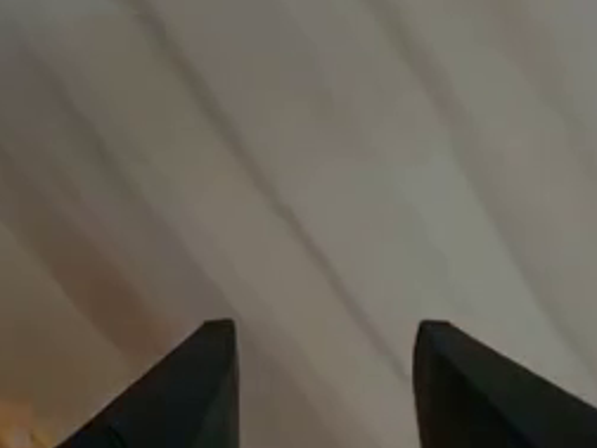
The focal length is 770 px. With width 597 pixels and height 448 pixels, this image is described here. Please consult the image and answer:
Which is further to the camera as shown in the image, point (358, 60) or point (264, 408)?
point (264, 408)

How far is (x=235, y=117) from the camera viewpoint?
0.17 metres

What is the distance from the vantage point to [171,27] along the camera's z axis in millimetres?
158

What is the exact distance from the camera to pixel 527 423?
7.6 cm

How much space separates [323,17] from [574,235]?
0.08 metres

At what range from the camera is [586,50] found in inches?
6.92

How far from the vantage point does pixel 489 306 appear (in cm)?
19.7

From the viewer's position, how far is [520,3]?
6.67 inches

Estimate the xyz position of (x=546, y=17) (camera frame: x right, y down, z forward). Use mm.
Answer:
(54, -45, 171)

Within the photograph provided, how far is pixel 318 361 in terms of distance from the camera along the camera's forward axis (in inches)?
7.67

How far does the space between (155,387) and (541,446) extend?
3.8 cm

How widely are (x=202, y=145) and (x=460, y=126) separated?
0.193 feet

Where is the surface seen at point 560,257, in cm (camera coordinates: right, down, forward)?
(6.4, 0.8, 19.5)

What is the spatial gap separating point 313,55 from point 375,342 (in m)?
0.07

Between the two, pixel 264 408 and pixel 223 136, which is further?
pixel 264 408

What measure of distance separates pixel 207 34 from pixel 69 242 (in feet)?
0.18

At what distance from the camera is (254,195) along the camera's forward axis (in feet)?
0.57

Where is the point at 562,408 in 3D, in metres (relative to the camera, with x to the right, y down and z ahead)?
(0.027, 0.019, 0.080)

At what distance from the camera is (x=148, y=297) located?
0.594ft

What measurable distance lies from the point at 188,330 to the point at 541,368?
0.09 m
